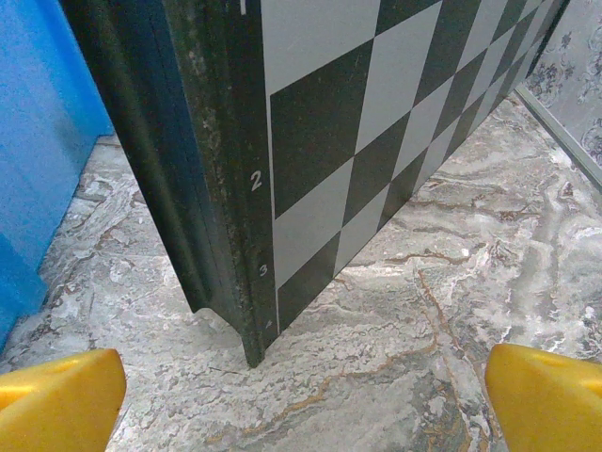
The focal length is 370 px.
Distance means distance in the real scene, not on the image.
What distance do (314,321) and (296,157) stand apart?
0.100 m

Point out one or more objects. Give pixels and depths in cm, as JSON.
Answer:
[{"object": "tray", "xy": [38, 141], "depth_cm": 18.0}]

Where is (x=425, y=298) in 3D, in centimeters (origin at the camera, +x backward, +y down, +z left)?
(-18.4, 3.6, -6.2)

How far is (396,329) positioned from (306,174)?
10.2 cm

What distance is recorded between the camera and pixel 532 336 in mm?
172

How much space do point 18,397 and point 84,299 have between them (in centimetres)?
11.8

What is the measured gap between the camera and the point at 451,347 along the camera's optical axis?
0.168 m

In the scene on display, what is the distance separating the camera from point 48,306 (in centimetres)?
17.4

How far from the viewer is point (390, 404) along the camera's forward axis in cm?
15.1

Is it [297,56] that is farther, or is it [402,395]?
[402,395]

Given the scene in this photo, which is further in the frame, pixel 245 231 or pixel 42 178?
pixel 42 178

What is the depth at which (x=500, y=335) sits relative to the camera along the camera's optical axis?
0.172 m

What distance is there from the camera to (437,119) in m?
0.182

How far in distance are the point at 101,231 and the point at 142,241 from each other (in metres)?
0.026

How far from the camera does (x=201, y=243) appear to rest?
0.411 ft

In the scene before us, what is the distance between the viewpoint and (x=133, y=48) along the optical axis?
7.4cm

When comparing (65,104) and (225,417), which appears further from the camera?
(65,104)

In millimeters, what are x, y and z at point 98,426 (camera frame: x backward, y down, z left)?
(-83, 46, 47)
